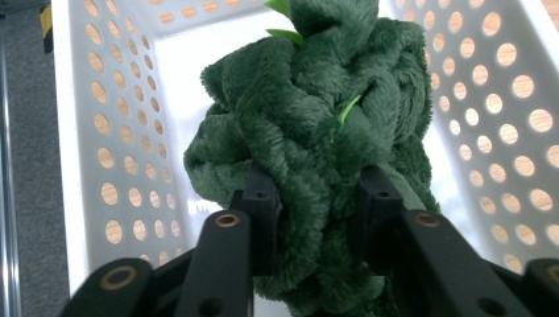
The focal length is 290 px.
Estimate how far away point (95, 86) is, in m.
0.11
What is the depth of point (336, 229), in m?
0.09
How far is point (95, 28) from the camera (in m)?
0.12
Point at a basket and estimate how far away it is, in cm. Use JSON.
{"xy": [136, 46], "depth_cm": 16.1}
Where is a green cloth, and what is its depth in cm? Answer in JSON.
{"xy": [282, 85], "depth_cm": 8.6}
